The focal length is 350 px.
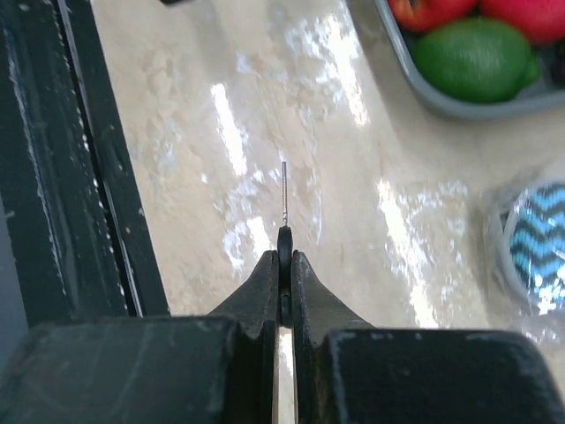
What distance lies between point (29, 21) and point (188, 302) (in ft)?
1.161

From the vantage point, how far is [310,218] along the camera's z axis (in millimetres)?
314

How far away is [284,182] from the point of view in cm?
31.8

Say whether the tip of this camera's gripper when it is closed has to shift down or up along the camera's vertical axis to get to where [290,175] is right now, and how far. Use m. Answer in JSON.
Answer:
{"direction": "up", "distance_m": 0.056}

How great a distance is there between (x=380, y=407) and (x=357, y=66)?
1.074 feet

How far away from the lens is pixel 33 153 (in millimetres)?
363

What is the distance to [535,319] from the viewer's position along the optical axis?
27.5 cm

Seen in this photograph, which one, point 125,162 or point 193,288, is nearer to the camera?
point 193,288

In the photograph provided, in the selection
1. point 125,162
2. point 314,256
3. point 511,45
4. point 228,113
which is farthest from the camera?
point 125,162

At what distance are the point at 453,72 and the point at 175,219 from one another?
26.7cm

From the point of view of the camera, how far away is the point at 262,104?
328 mm

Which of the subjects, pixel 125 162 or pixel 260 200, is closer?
pixel 260 200

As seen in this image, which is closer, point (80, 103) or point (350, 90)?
point (350, 90)

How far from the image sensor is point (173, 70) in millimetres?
347

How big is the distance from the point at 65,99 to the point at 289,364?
354mm

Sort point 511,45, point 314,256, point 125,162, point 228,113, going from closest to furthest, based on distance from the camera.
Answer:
point 511,45
point 314,256
point 228,113
point 125,162

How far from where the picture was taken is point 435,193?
11.63 inches

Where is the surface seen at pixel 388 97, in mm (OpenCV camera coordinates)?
(88, -106, 307)

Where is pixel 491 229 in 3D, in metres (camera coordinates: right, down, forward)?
(0.150, 0.009, 0.256)

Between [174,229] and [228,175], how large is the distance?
75 mm

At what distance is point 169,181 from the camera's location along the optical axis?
13.45 inches

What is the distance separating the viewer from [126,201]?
353 millimetres

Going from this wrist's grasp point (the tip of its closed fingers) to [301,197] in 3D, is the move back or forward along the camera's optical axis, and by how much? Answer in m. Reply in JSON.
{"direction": "forward", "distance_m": 0.167}

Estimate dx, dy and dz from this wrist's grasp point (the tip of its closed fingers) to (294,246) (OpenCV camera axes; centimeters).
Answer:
(0.6, 0.8, 16.6)

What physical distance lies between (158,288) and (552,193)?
1.099 ft

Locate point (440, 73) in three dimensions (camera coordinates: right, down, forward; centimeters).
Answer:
(10.8, -10.3, 24.7)

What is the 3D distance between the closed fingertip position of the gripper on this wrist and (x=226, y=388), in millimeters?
111
